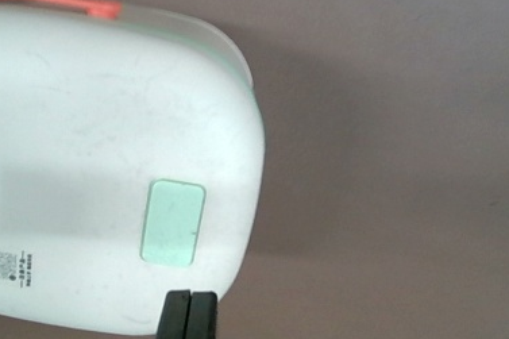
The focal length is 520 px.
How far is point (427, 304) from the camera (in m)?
0.465
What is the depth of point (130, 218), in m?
0.246
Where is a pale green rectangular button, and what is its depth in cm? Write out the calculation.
Location: (173, 222)
Opposite edges: (145, 219), (198, 228)
Size in pixels = √((198 - 145)² + (228 - 219)²) = 54 px
Physical size ≈ 2.6 cm
Distance = focal length · physical size / size in pixels = 520 · 2.6 / 54 = 25.0 cm
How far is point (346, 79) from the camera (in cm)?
40.9
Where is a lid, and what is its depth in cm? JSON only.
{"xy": [66, 187], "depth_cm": 24.1}
